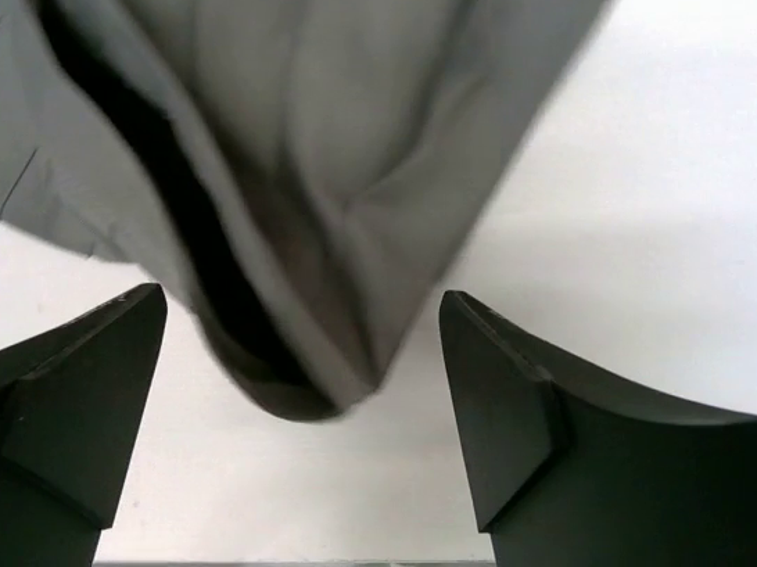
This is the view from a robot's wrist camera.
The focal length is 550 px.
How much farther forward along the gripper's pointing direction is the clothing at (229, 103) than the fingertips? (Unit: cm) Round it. 11 cm
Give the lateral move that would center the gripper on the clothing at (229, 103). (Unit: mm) Left by 36 mm
